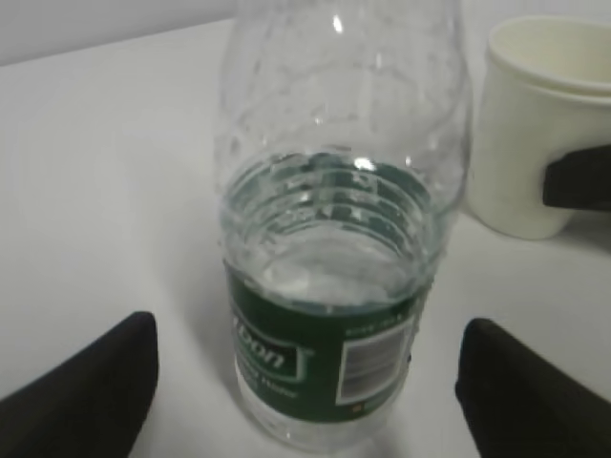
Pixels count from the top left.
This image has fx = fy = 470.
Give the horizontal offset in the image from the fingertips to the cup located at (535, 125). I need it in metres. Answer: right 0.091 m
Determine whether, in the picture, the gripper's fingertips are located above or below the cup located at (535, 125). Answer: below
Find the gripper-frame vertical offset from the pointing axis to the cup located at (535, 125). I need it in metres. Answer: up 0.037 m
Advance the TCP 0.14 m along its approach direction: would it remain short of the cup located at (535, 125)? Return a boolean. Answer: false
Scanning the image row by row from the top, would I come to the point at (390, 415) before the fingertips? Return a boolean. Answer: false
